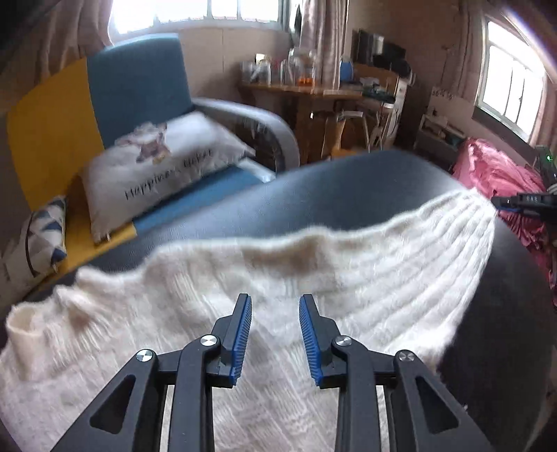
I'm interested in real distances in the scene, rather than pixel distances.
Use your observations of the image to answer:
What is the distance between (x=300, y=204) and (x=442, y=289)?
0.573ft

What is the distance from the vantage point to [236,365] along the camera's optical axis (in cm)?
6.9

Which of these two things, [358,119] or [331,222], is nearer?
[331,222]

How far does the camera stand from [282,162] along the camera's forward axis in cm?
49.6

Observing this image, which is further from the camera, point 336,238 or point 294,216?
point 294,216

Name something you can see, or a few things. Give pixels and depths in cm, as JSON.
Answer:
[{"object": "black padded table", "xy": [348, 188], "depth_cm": 26.4}, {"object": "printed pillow", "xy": [164, 163], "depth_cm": 48.9}, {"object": "cluttered desk", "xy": [313, 90], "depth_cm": 74.1}, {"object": "cream knit sweater", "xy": [348, 278], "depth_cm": 15.2}]

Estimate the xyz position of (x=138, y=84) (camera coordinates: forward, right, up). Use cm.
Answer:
(47.0, -47.3, 54.6)

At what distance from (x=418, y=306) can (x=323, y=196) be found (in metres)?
0.16

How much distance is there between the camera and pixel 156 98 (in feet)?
1.78

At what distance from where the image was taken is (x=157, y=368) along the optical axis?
0.06 metres

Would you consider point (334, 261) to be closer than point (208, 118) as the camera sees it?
Yes

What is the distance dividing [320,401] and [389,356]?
57 millimetres

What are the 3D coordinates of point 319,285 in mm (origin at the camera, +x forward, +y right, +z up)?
(149, 32, -31)

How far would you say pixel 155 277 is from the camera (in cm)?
13.7

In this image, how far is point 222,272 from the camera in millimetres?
147

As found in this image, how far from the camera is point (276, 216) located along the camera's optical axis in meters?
0.22

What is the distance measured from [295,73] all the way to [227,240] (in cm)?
109.6

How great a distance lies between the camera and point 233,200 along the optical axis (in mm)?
235
